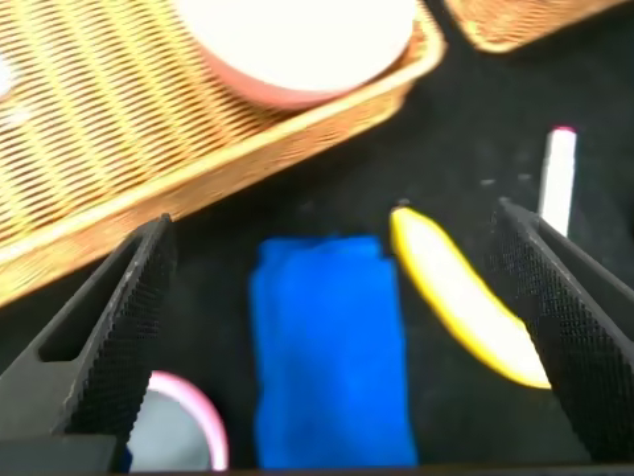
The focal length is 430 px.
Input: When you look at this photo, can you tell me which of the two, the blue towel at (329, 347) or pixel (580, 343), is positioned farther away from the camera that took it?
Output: Looks like the blue towel at (329, 347).
